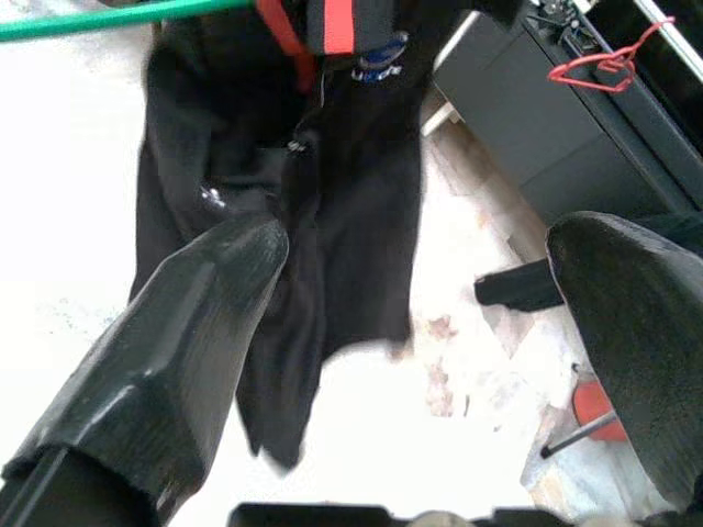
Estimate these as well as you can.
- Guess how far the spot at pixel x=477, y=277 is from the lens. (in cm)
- Around 143.4 centimetres.
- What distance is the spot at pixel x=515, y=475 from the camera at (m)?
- Around 1.156 metres.
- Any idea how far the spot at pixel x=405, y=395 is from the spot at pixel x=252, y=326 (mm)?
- Around 1080 millimetres.
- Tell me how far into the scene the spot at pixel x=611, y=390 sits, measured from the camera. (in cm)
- Around 8.3 centimetres.
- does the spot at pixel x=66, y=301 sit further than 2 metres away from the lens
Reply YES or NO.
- NO.
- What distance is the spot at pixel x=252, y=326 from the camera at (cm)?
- Around 8.8 centimetres.
